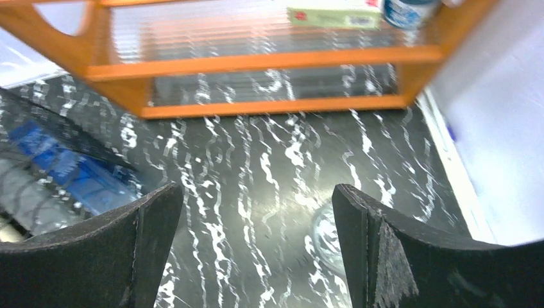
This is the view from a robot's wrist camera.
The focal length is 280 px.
From the camera's view, if a tape measure were pulled out from the gripper to reach the blue bottle at (407,13), which way would it extend, left or right?
=> Right.
To bring the blue bottle at (407,13) and the gripper together by moving only the blue bottle at (407,13), which way should it go in the camera view: right or left?
=> Left.
Where should a text box go to avoid covering the rack at (163,54), right or left?
=> Right.
